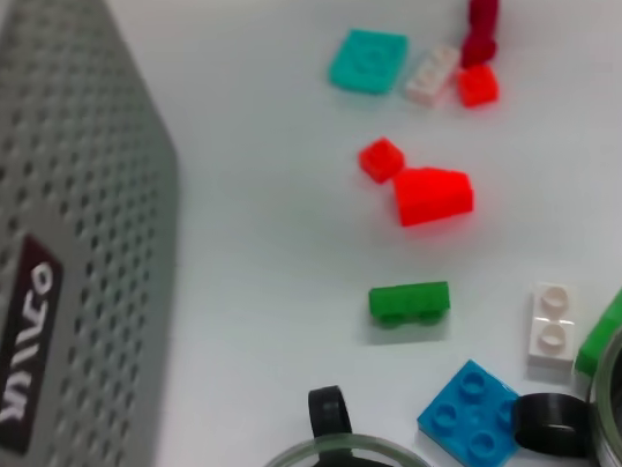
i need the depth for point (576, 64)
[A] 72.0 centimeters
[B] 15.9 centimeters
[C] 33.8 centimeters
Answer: [C]
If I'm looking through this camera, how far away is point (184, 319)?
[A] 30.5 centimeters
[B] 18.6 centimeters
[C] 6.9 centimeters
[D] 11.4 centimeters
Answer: [A]
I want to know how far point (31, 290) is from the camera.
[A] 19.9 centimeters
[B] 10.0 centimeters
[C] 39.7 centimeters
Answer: [A]
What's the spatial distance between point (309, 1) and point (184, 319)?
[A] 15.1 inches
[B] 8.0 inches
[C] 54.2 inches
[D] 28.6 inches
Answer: [B]
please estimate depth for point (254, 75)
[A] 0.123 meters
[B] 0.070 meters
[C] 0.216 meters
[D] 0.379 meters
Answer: [D]
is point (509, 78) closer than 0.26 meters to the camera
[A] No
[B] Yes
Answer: [A]
